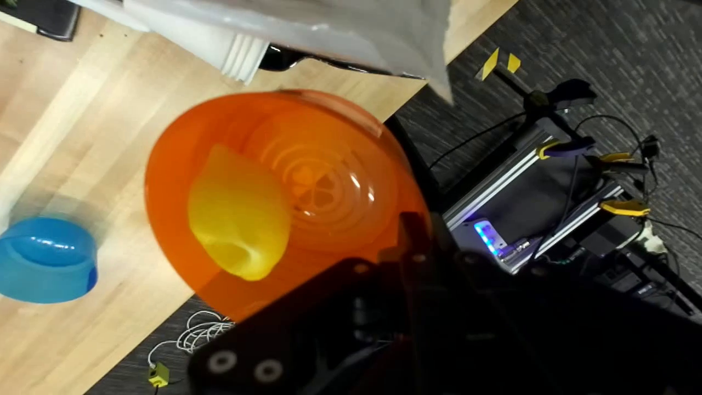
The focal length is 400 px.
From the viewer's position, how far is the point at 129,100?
0.41 meters

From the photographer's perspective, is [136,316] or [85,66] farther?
[136,316]

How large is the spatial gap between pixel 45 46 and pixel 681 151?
2464mm

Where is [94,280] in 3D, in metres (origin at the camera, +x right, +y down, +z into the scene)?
(-0.317, 0.102, 0.496)

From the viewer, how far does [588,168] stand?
0.80 metres

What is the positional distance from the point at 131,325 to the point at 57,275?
15.4 cm

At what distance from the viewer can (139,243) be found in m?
0.53

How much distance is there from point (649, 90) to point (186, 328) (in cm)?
234.0

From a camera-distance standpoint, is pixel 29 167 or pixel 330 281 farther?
pixel 29 167

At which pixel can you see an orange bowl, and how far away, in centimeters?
(345, 164), 21.4 centimeters

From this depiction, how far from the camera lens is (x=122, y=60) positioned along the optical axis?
1.279 ft

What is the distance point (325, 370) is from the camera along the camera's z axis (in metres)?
0.11

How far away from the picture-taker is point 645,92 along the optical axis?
1.68 metres

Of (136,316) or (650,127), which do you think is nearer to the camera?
(136,316)

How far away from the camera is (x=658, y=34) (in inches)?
59.82

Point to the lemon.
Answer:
(238,216)

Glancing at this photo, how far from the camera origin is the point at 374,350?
4.76 inches

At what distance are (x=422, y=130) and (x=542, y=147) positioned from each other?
91.0 centimetres

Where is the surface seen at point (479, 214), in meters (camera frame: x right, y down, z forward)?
(0.247, 0.033, 0.777)
